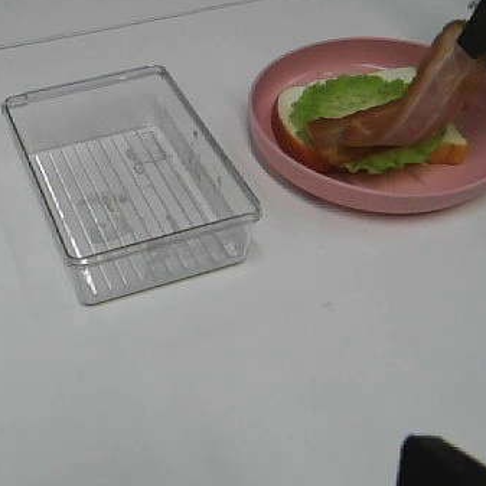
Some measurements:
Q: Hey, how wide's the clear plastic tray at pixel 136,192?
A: Around 13.5 centimeters across.
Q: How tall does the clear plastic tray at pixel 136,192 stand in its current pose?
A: I'd say 4.6 centimeters.
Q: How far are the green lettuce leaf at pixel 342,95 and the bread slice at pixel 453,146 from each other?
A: Estimated: 9.5 centimeters.
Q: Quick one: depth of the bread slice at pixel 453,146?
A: Approximately 54.4 centimeters.
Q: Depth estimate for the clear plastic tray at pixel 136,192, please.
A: Close to 54.6 centimeters.
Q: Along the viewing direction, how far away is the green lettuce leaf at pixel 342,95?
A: Somewhere near 57.6 centimeters.
